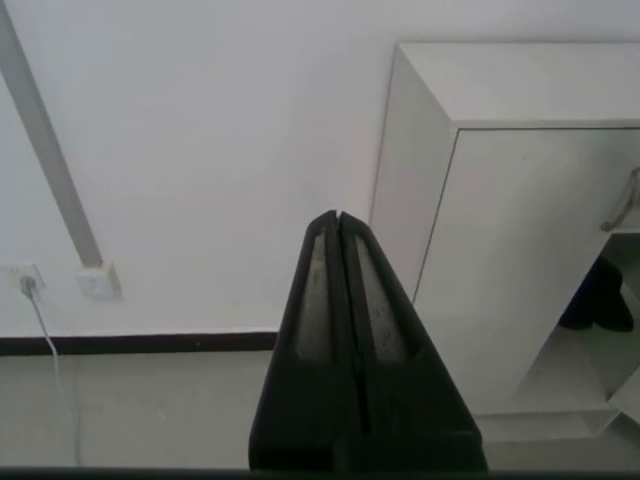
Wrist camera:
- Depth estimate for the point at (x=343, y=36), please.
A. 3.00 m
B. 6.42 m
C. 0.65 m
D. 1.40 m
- C. 0.65 m
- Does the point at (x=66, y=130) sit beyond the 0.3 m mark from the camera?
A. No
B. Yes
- B. Yes
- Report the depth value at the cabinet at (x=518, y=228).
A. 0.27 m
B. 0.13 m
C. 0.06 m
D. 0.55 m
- D. 0.55 m
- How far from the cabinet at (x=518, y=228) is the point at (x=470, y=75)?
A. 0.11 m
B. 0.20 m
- B. 0.20 m
